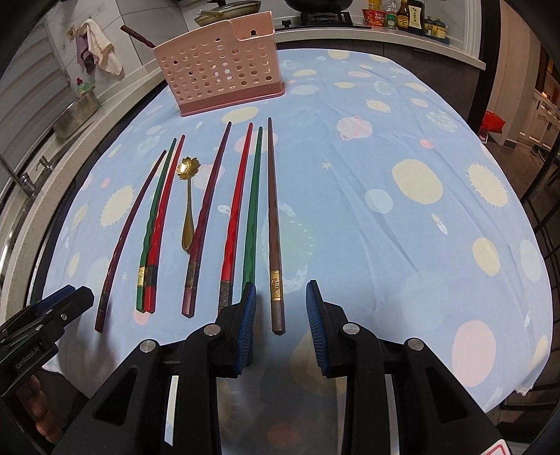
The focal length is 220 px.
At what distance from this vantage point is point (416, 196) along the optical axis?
0.156m

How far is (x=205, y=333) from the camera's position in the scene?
2.93 inches

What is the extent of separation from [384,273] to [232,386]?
120 mm

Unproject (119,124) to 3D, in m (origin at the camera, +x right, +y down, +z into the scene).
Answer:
(-0.428, -0.293, 0.397)

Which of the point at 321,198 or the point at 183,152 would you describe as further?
the point at 183,152

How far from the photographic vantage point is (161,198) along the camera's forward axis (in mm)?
203

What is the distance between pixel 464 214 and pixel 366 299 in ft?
0.404

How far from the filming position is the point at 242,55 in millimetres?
224

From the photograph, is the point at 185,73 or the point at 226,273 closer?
the point at 226,273

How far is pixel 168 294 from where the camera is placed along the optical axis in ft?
0.477

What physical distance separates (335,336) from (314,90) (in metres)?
0.334

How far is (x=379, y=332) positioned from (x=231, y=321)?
0.087 m

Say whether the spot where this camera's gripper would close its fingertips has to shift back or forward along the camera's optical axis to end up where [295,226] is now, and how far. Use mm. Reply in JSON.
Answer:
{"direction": "forward", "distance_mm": 30}

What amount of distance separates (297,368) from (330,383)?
0.022 m

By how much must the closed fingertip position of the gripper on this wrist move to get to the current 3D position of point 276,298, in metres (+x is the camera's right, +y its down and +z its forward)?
(-0.004, 0.003, 0.003)

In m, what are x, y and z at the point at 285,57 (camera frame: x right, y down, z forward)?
(0.010, -0.437, 0.401)

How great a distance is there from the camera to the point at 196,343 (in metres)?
0.068

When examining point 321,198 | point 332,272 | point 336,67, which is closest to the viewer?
point 332,272

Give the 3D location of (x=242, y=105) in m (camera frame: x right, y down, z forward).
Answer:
(-0.059, -0.199, 0.288)

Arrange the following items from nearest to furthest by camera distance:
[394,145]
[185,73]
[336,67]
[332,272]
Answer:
1. [332,272]
2. [394,145]
3. [185,73]
4. [336,67]

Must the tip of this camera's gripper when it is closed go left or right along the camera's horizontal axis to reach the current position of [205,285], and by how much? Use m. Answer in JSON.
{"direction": "left", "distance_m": 0.055}

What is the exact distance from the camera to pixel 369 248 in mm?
140

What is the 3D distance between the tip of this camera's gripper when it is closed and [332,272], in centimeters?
3.5

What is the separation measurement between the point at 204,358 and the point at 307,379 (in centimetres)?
7.2

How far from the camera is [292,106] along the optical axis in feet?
0.844

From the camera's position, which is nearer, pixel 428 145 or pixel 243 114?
pixel 428 145

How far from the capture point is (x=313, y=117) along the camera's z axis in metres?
0.234
